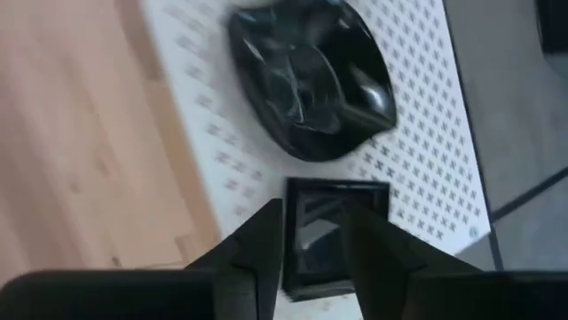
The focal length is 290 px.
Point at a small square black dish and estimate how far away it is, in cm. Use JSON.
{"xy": [316, 278], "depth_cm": 15.7}
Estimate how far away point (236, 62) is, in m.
0.137
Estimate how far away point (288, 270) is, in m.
0.152
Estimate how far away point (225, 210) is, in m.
0.161
